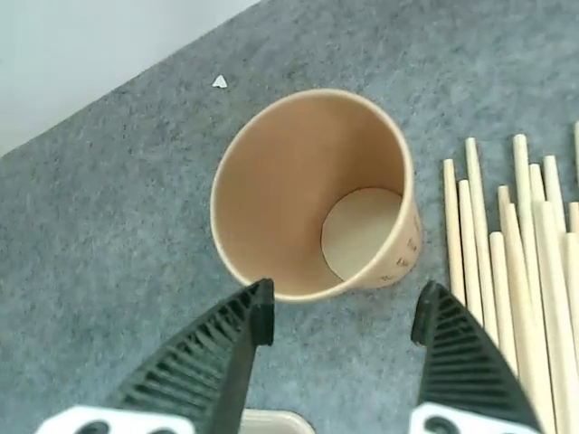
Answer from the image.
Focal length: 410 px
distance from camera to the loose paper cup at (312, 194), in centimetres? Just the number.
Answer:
20.9
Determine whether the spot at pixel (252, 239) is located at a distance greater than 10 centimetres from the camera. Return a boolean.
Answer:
true
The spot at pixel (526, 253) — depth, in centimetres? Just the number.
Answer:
18.7
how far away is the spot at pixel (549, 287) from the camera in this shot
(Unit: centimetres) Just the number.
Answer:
18.0
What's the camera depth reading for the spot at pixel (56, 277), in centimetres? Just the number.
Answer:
34.0
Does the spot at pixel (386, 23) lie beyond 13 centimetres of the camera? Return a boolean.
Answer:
true
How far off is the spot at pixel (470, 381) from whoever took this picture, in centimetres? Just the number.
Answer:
8.7
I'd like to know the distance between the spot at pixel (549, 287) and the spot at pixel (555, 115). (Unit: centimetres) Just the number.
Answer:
8.4
